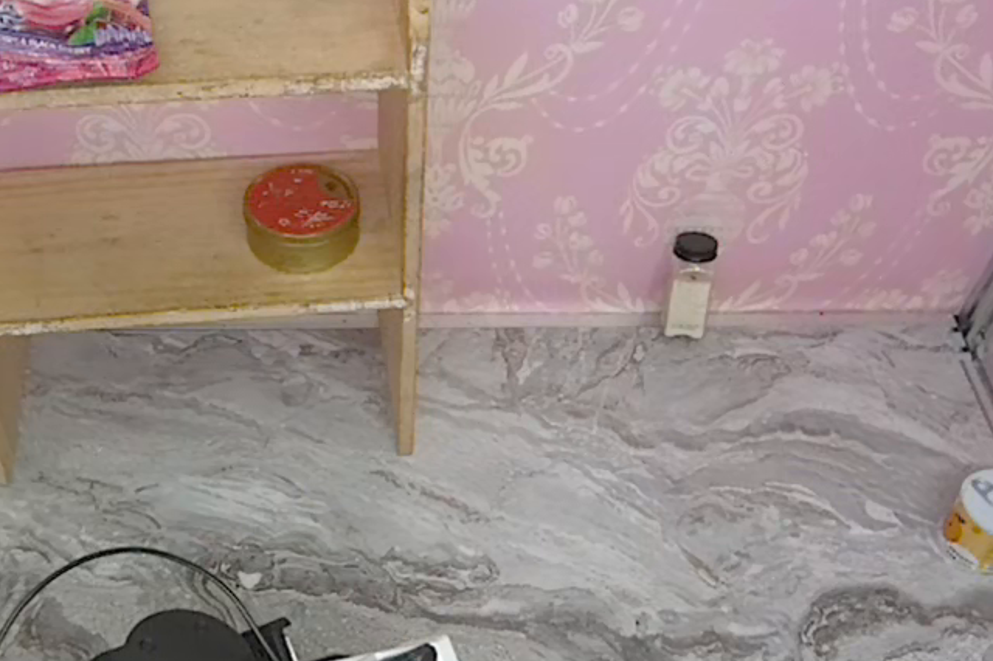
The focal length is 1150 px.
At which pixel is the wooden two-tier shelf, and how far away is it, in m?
(5, 263), 0.985 m
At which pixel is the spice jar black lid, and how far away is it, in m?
(689, 292), 1.181 m
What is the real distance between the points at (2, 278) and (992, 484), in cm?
88.2
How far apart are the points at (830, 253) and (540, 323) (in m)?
0.310
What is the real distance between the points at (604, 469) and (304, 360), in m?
0.330
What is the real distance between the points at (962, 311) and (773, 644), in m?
0.516
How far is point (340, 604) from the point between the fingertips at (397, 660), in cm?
35.5
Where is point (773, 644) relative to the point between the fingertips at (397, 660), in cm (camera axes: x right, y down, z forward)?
33.1, 5.1, 32.7
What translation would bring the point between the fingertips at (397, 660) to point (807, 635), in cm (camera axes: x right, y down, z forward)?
36.1, 4.3, 32.8
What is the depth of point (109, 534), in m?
1.063
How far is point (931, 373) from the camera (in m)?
1.203
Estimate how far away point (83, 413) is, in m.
1.159
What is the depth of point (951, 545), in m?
1.029
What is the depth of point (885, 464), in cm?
111.4
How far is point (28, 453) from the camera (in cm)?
112.8
